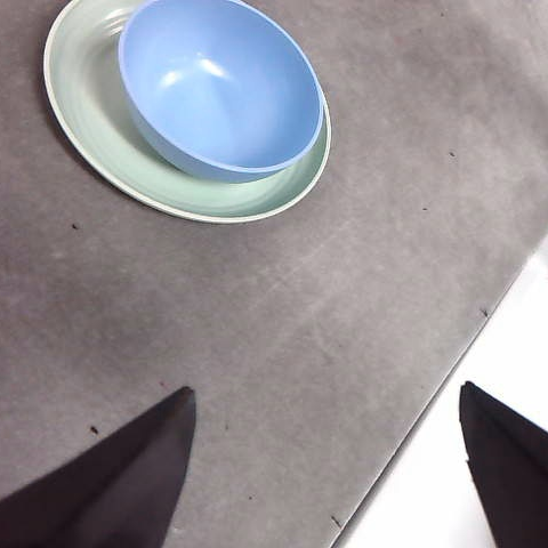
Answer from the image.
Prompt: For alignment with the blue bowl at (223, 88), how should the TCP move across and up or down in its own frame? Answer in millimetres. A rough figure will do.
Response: 83 mm left / 65 mm up

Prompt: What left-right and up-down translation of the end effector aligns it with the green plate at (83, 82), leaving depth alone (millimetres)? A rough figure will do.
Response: 165 mm left / 69 mm up

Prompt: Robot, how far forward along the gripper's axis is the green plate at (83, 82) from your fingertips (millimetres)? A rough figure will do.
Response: 266 mm

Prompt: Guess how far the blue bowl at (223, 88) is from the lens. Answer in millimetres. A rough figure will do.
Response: 404 mm

